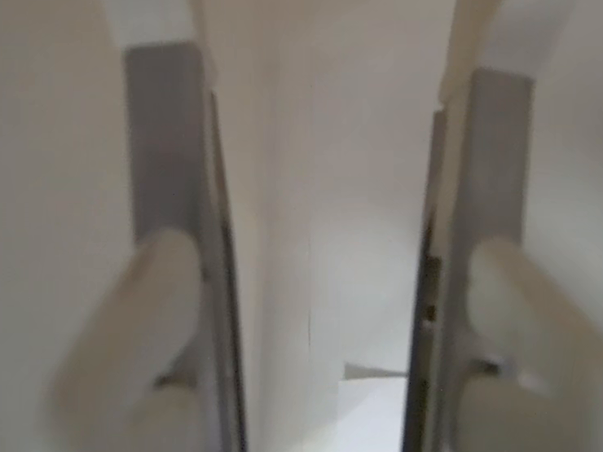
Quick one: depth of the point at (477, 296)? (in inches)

It's roughly 2.6 in from the lens.

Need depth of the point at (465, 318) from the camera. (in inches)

Roughly 2.7 in.

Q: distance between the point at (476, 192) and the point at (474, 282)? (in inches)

I'd say 0.4 in.

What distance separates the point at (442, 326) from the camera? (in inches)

It's about 2.7 in away.

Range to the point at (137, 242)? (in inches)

It's about 2.8 in away.

